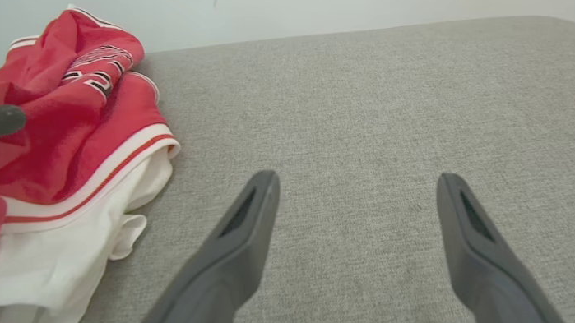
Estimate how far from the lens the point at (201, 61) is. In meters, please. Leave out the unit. 0.393
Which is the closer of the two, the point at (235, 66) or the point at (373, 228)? point at (373, 228)
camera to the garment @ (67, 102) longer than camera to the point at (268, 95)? No.
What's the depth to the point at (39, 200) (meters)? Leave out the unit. 0.199
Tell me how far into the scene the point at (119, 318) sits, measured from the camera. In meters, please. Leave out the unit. 0.189
